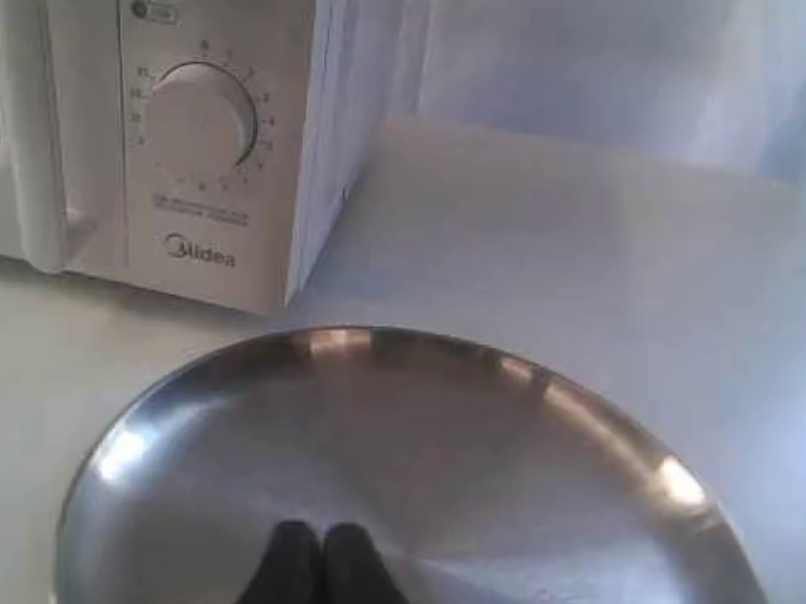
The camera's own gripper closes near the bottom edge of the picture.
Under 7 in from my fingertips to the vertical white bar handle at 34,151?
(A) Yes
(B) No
B
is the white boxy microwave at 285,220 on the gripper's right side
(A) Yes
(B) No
B
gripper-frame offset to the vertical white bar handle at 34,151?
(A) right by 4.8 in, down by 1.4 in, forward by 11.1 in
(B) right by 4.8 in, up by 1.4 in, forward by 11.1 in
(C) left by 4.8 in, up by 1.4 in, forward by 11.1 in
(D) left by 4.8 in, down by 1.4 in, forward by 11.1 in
C
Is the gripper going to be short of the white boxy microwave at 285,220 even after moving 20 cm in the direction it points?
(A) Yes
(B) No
A
